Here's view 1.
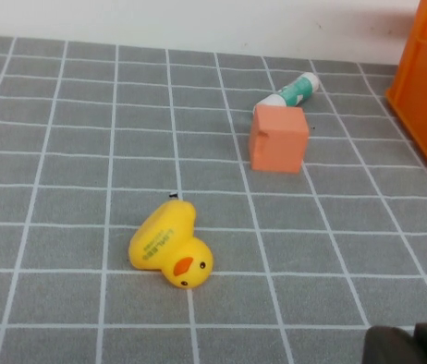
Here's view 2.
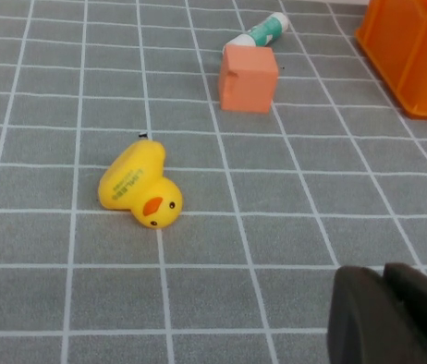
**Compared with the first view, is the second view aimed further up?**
No.

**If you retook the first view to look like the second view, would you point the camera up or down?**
Down.

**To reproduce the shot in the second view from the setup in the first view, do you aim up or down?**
Down.

